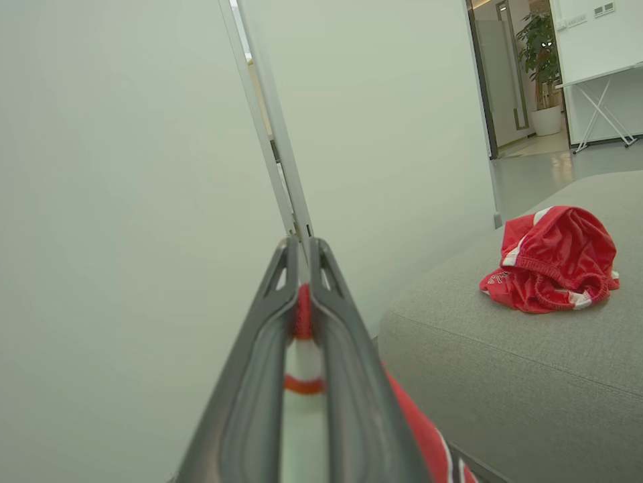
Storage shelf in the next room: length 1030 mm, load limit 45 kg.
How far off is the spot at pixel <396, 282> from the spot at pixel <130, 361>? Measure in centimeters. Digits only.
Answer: 79.0
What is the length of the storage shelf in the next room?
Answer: The storage shelf is 1030 mm long.
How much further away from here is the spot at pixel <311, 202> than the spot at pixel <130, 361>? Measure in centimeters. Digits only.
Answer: 24.5
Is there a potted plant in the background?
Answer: Yes, there is a potted plant in the background.
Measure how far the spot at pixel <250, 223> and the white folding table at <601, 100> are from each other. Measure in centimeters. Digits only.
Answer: 396.6
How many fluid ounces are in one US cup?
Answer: 8 fluid ounces
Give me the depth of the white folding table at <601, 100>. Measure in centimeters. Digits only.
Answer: 321.5
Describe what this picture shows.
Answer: A gripper's jaws point toward a pale wall beside a grey upholstered seat with a crumpled red and white cloth item on it, and a potted plant stands in the background.
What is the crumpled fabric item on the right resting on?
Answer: A grey upholstered seat
